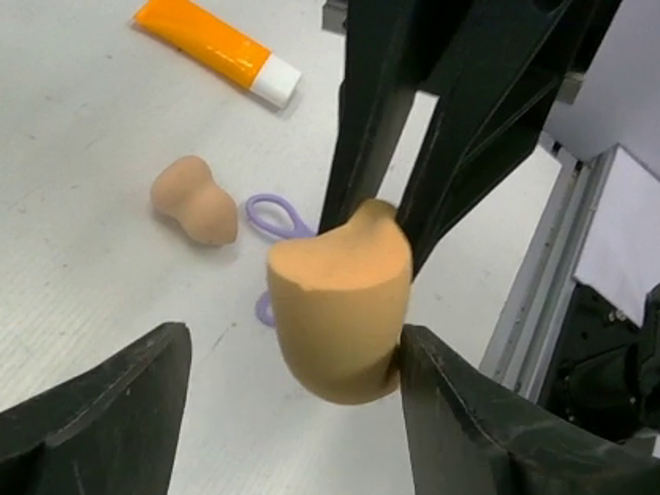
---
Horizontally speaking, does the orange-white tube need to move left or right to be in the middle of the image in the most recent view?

Right.

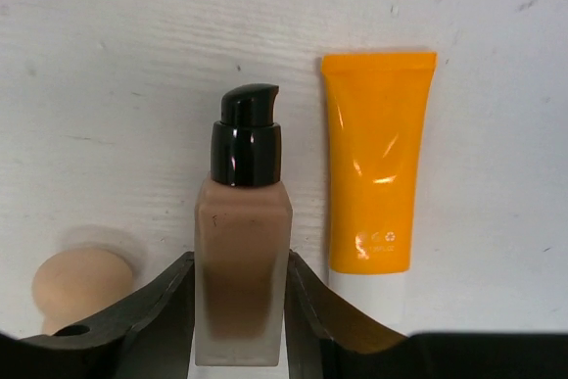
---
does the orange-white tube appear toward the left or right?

Right.

